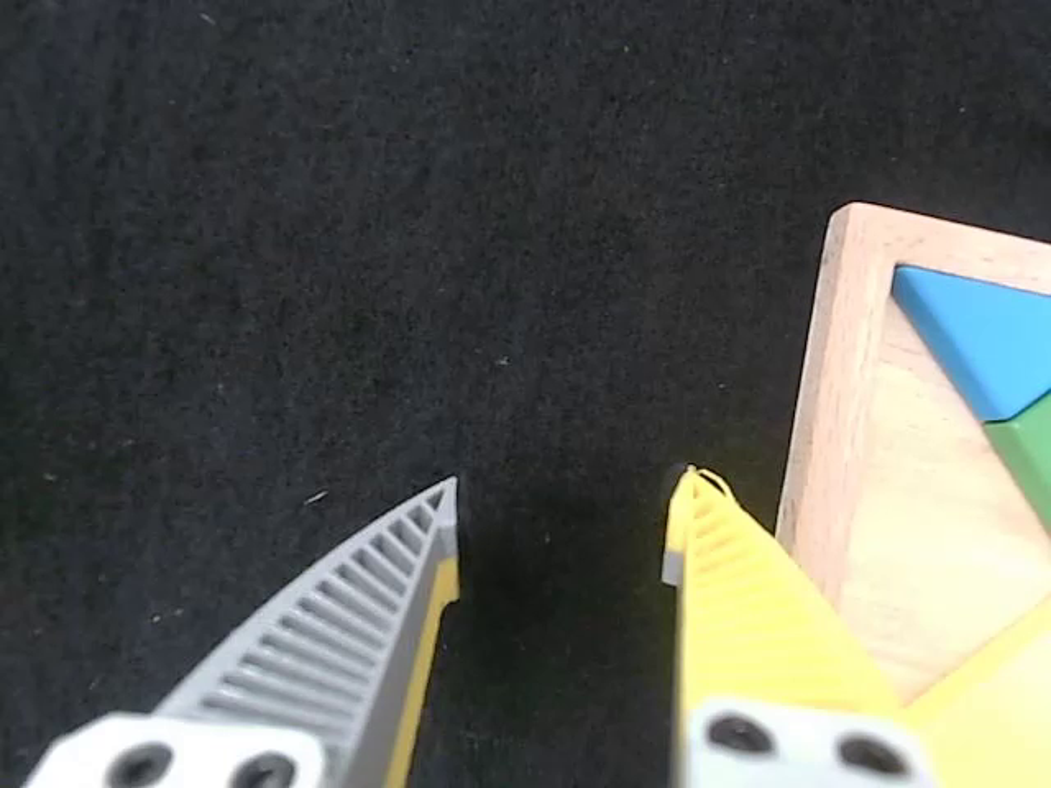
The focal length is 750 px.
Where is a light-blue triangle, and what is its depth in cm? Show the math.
Position in the image: (987, 332)
Edges: (960, 391), (982, 281)
Span in pixels = sqrt((982 - 960)^2 + (391 - 281)^2) = 112 px
True span: about 2.1 cm
Distance = focal length * true span / span in pixels = 750 * 2.1 / 112 = 14.1 cm
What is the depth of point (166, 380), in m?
0.136
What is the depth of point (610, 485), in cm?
14.1
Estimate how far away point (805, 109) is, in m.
0.149
